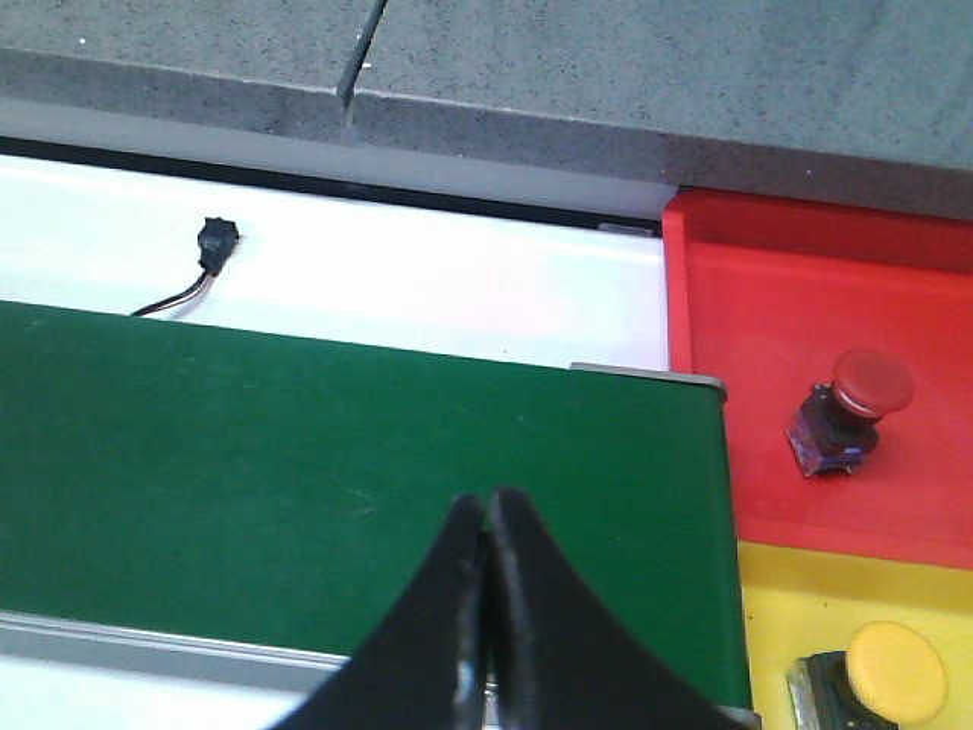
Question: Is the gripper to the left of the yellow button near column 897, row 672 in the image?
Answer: yes

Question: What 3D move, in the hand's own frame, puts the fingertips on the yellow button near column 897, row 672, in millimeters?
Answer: It's 154 mm to the right, 146 mm down and 129 mm forward.

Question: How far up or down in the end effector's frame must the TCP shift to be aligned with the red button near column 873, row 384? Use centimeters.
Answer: The up/down move of the end effector in its own frame that lines it up with the red button near column 873, row 384 is 7.5 cm down.

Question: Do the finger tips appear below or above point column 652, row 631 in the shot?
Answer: In the shot, the finger tips are above point column 652, row 631.

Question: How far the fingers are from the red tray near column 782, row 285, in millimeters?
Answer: I'd put it at 449 mm.

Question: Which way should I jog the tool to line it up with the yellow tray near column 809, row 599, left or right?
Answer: Right, I think.

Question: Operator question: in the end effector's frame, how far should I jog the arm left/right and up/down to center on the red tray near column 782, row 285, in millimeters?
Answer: The alignment correction needed for the red tray near column 782, row 285 in the gripper's own frame is 198 mm to the right and 69 mm down.

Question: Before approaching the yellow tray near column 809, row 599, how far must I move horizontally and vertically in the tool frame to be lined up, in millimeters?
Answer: The in-plane displacement from the gripper axis to the yellow tray near column 809, row 599 amounts to 161 mm to the right and 182 mm down.

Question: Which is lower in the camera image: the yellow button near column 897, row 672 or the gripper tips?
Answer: In the camera image, the yellow button near column 897, row 672 appears lower than the gripper tips.

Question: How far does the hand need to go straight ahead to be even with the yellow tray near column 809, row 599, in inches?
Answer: The yellow tray near column 809, row 599 is 8.5 in ahead.

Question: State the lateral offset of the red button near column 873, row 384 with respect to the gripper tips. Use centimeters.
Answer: Best guess: 18.7 cm to the right.

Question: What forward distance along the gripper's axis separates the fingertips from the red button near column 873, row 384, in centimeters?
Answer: 24.3 cm in the pointing direction.

